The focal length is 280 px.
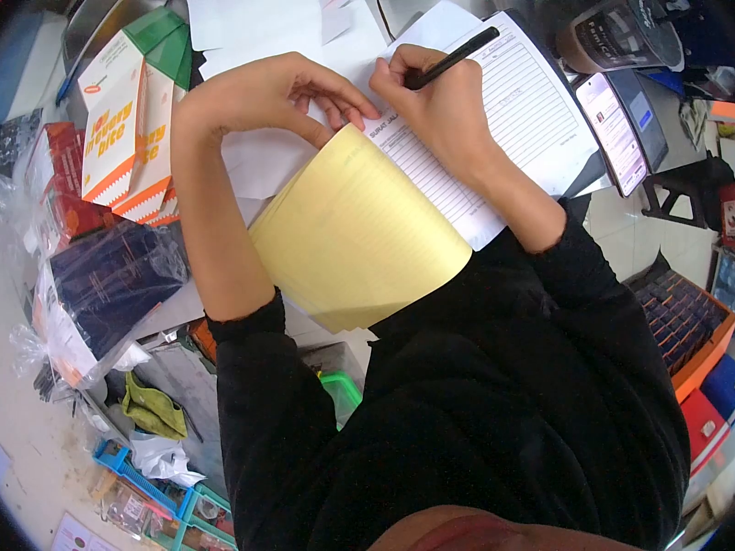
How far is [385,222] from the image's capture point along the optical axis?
0.23 meters

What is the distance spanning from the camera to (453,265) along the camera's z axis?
24.1 centimetres

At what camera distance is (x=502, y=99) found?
0.645 ft

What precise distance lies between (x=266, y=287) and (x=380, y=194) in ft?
0.49

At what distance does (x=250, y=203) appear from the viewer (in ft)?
0.88

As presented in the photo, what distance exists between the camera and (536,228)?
8.10 inches

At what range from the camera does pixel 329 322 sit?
32.9 cm

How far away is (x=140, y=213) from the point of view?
0.665ft

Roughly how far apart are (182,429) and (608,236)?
176.5 centimetres

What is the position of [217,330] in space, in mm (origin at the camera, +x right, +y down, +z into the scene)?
(-157, 58, 262)

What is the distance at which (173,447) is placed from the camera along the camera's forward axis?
533 mm

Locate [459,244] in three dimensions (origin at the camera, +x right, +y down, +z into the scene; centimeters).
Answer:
(8.2, -2.7, 24.0)

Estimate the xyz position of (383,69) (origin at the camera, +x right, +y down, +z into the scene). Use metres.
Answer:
(0.012, -0.161, 0.177)

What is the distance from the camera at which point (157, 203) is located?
0.650ft
